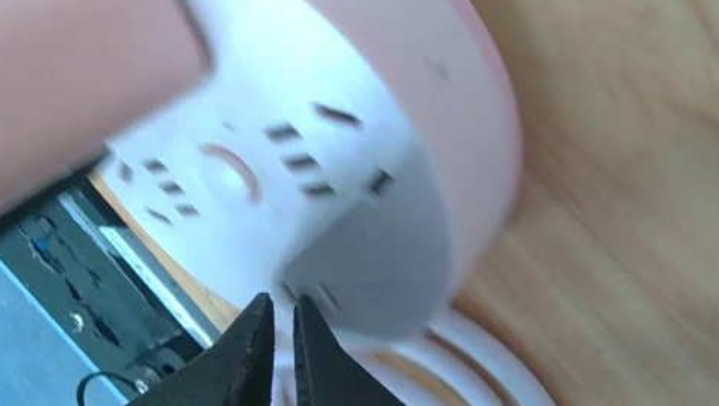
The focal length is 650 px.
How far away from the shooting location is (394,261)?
0.118 m

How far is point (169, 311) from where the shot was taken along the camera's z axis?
10.11 inches

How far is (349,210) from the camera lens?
11.7 centimetres

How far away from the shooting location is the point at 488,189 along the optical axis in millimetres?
115

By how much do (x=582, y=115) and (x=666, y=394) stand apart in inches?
2.66

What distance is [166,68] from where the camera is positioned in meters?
0.103

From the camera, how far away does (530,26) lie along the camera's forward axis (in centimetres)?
11.6

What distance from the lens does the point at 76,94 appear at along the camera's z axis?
8.9cm

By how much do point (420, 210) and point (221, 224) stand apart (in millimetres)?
55

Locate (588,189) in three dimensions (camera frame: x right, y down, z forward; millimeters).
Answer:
(44, -3, 128)

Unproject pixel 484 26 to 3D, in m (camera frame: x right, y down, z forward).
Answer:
(0.021, -0.030, 0.115)

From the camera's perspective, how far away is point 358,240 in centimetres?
12.1

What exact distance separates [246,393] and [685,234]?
83 mm

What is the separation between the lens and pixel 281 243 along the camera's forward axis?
5.33 inches

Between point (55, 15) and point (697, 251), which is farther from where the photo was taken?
point (697, 251)

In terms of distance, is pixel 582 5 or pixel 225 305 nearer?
pixel 582 5

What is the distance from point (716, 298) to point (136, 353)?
239 millimetres

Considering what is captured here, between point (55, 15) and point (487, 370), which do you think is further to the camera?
point (487, 370)

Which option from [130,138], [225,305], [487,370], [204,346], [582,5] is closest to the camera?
[582,5]

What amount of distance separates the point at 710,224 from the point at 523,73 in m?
0.042

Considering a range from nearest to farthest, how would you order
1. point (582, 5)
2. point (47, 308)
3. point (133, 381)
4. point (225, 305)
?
point (582, 5) < point (225, 305) < point (133, 381) < point (47, 308)

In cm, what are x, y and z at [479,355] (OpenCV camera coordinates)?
(2.9, 3.8, 16.3)

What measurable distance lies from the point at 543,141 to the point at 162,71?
7.1 cm
